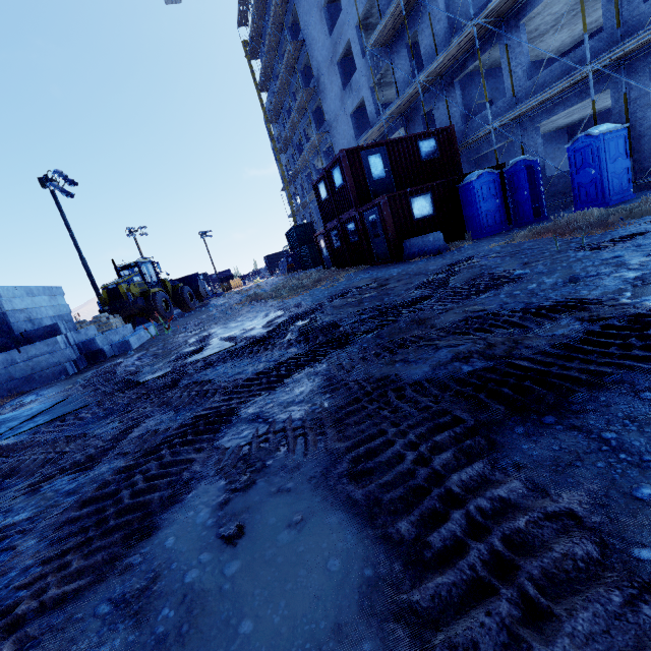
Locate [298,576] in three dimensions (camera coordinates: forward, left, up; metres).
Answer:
(1.34, 0.11, -1.03)

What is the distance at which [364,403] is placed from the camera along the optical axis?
253 cm

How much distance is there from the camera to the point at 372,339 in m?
4.39

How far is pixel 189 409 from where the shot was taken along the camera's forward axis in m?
3.99

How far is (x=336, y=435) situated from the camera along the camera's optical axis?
220cm

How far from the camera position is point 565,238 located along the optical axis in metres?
6.89

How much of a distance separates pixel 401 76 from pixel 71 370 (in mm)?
23702

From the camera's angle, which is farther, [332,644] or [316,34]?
[316,34]

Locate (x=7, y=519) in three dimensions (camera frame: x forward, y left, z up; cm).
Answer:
(233, 227, -138)

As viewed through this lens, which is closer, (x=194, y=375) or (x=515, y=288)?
(x=515, y=288)

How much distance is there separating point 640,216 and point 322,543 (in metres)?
8.66

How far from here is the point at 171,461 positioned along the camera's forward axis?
7.98ft

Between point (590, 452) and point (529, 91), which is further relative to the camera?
point (529, 91)

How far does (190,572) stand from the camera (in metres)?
1.50

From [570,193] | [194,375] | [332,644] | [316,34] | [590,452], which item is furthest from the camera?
[316,34]

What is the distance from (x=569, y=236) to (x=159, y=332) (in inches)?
588

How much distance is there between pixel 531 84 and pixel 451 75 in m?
5.04

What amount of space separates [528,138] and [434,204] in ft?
19.7

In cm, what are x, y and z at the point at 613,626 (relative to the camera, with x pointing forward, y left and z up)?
(85, -75, -78)

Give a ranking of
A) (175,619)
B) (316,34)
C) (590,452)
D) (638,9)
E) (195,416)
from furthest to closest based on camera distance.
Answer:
(316,34) > (638,9) > (195,416) > (590,452) > (175,619)

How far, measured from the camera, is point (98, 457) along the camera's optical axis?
301cm

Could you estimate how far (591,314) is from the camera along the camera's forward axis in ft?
9.74

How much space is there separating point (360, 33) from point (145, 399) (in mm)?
31400
